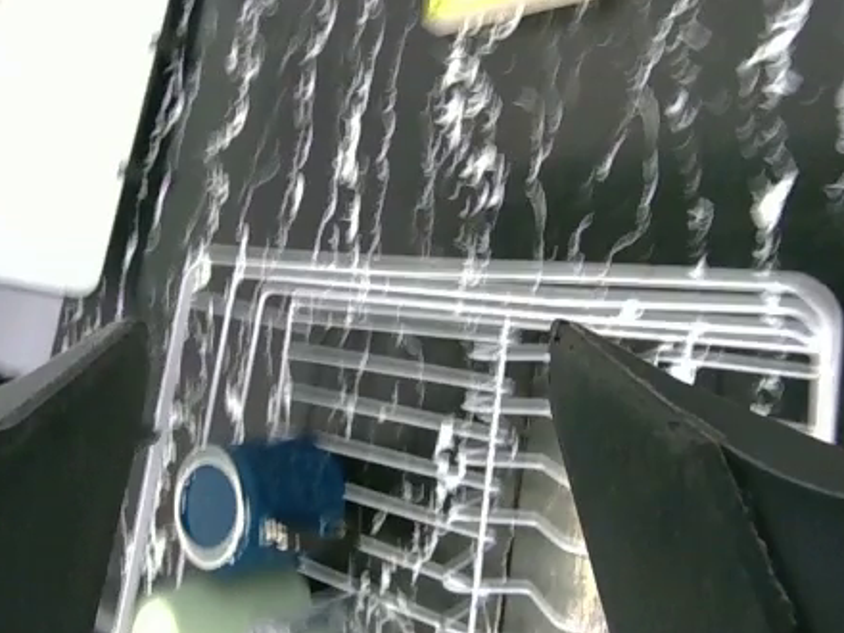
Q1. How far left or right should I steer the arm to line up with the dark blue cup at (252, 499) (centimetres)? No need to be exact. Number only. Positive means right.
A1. -6

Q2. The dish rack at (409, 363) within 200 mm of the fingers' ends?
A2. no

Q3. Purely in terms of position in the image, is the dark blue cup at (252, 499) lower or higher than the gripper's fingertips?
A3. lower

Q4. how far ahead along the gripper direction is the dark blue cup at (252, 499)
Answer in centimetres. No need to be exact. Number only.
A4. 9

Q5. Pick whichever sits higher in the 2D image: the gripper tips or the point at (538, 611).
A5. the gripper tips

